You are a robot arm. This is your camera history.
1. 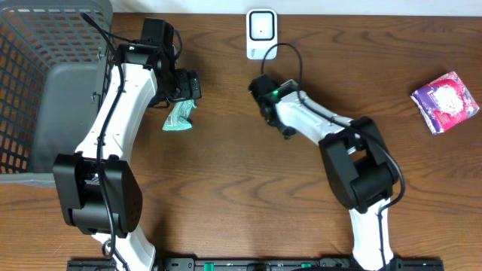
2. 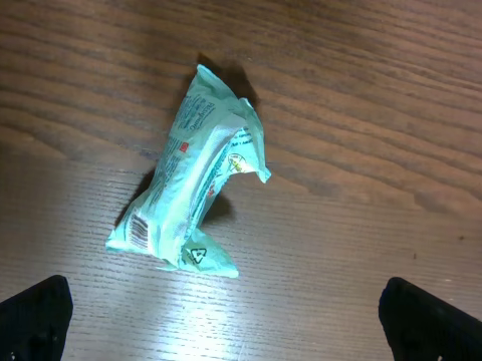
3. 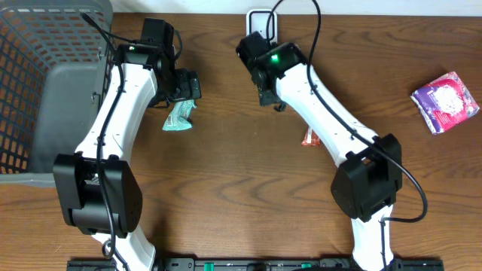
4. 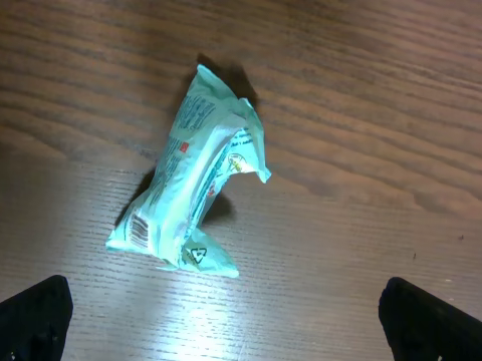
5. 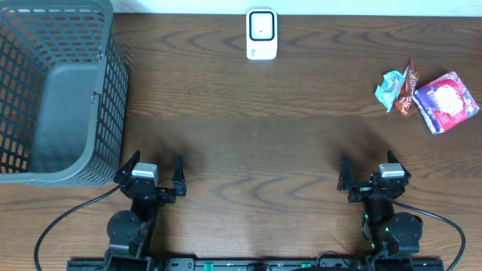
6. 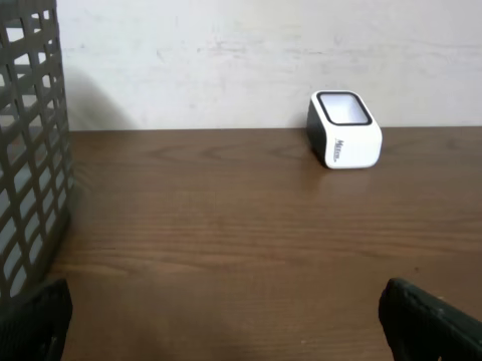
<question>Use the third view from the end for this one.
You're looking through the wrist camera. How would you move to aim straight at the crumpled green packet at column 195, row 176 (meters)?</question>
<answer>Left 0.014 meters, then up 0.000 meters</answer>
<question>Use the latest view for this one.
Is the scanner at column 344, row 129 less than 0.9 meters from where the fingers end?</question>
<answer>Yes</answer>
